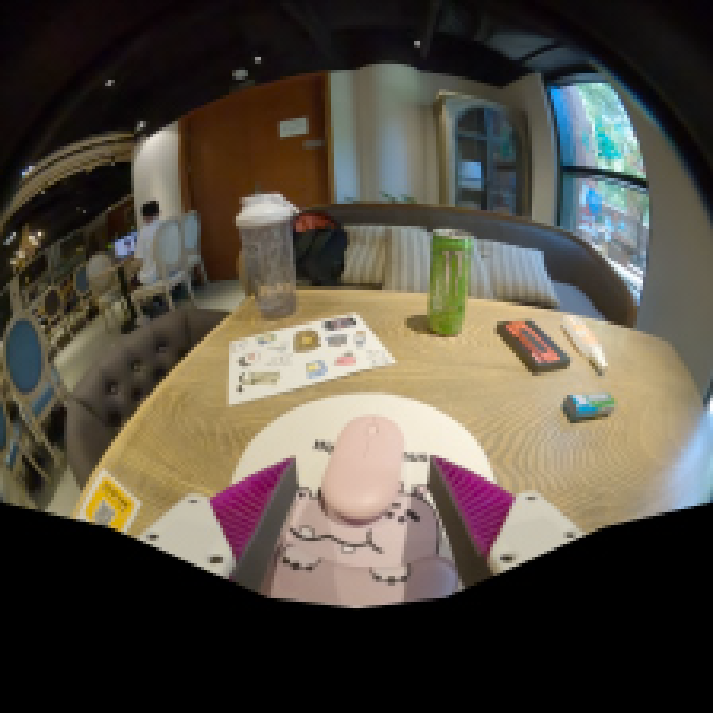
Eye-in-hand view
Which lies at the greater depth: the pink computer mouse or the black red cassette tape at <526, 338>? Looks like the black red cassette tape.
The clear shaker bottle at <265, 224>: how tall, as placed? I'd say 0.20 m.
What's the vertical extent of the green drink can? It stands 0.15 m high.
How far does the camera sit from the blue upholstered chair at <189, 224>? The camera is 2.35 m from the blue upholstered chair at <189, 224>.
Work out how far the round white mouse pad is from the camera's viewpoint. It's roughly 0.27 m from the lens.
